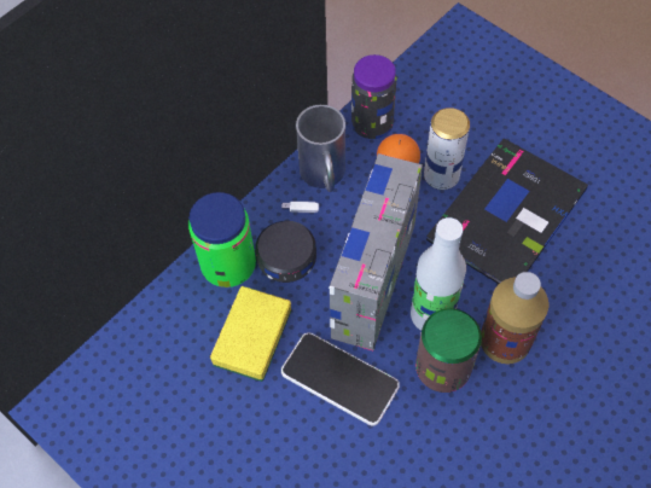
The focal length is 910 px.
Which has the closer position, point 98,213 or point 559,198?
point 559,198

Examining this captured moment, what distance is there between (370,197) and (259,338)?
24.0 cm

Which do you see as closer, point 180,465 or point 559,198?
point 180,465

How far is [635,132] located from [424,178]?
13.17 inches

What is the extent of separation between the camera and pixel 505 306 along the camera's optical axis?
1.115 metres

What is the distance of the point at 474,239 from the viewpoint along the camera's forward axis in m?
1.299

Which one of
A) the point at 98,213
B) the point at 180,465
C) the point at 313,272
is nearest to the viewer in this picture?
the point at 180,465

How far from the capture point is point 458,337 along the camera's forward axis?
3.674ft

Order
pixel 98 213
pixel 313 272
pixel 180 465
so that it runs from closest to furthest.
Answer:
pixel 180 465 < pixel 313 272 < pixel 98 213

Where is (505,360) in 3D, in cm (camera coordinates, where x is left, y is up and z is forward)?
(-23.8, -15.4, 121.0)

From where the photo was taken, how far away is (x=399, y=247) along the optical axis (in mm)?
1182

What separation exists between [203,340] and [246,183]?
2.776 feet

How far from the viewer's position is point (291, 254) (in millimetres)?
1267

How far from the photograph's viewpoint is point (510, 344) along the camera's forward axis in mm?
1164

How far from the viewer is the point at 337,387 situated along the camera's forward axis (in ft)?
3.932

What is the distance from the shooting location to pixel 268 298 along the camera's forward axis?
1.241m

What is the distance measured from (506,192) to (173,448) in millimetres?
595

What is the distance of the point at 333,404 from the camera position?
3.901ft

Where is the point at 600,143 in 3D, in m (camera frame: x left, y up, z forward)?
(-0.417, 0.153, 1.391)

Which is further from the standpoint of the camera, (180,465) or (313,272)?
(313,272)

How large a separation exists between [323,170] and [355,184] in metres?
0.067

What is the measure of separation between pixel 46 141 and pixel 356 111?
0.492 meters

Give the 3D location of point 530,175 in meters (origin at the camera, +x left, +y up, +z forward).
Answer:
(-0.302, 0.100, 1.350)
